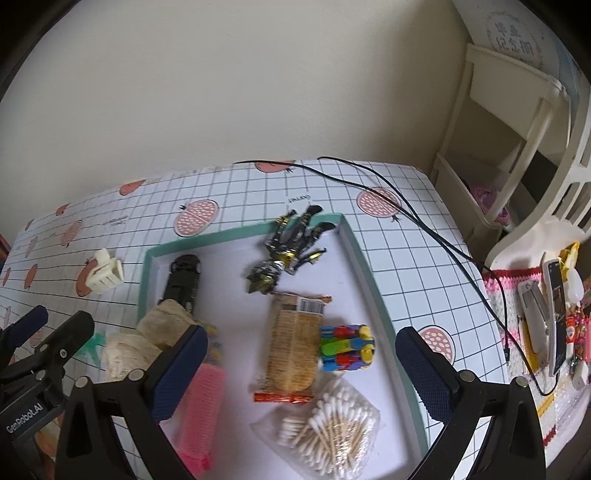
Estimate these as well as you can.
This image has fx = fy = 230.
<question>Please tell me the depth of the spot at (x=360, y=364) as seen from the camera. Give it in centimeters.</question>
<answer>15.8 centimeters</answer>
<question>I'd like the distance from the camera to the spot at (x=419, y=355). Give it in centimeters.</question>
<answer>7.8 centimeters</answer>
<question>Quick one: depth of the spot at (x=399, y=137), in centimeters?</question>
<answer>38.1 centimeters</answer>
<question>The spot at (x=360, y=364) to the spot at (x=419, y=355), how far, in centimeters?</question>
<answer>8.9 centimeters</answer>
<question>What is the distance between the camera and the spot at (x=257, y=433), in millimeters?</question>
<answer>148 millimeters</answer>
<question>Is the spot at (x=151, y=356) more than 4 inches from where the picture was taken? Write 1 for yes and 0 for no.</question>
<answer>1</answer>
